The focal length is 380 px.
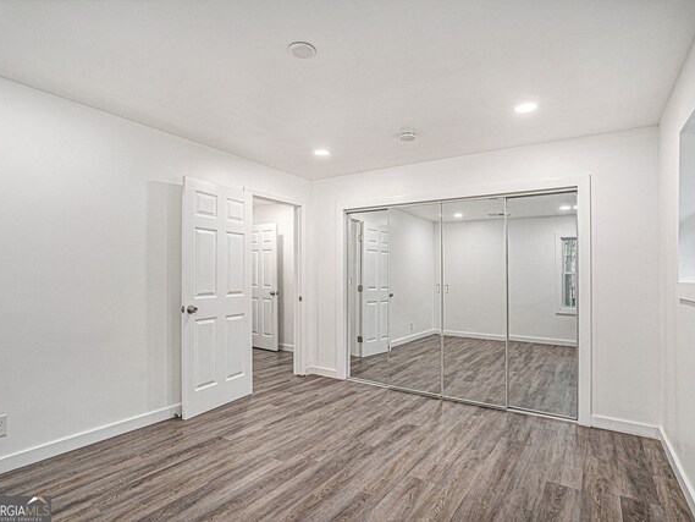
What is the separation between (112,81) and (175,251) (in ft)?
4.83

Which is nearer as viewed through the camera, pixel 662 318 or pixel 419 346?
pixel 662 318

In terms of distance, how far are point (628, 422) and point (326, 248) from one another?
11.6 ft

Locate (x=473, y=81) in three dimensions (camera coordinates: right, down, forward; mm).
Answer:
(824, -1172, 2477)

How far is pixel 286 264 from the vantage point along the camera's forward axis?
6.69 meters

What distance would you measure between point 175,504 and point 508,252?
332cm

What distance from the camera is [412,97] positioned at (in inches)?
107

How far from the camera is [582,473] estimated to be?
2.47m

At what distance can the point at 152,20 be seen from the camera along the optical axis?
1.96 metres

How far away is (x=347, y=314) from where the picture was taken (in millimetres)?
4833

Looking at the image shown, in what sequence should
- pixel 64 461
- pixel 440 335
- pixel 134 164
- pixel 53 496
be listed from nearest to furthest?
pixel 53 496 → pixel 64 461 → pixel 134 164 → pixel 440 335

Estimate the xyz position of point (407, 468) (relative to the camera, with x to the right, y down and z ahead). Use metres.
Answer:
(0.41, 1.41, 2.59)

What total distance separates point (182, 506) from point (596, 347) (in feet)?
10.9

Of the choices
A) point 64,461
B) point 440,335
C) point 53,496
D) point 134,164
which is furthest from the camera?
point 440,335

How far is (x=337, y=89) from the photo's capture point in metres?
2.65

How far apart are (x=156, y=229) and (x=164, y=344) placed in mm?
1020

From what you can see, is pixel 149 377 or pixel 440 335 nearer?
pixel 149 377

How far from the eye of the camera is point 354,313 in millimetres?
4844

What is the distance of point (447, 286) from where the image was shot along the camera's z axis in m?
4.13

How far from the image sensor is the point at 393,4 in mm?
1784

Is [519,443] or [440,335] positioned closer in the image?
[519,443]

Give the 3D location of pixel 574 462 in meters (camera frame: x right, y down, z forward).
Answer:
(1.59, 1.41, 2.62)

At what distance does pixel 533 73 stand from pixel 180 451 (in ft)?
11.6
